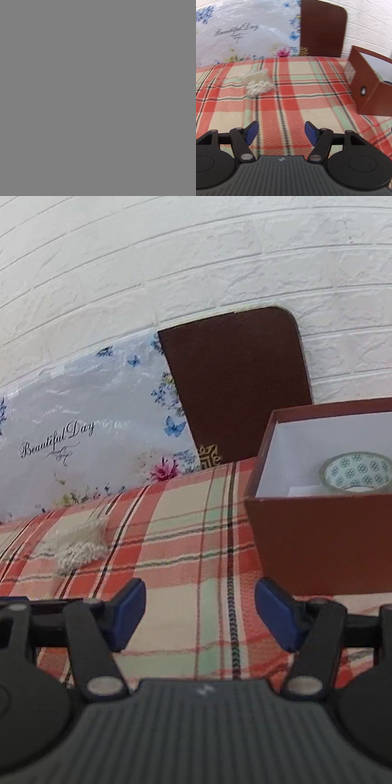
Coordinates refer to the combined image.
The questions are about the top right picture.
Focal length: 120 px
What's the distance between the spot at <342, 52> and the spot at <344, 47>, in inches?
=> Roughly 1.7 inches.
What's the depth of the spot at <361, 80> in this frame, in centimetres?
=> Estimated at 24.4 centimetres.
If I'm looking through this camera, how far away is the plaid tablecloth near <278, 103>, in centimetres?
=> Around 25.0 centimetres.
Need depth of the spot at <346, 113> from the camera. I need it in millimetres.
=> 245 millimetres.
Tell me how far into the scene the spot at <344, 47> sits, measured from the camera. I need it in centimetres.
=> 47.2 centimetres or so.
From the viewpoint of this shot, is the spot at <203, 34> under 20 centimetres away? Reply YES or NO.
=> NO
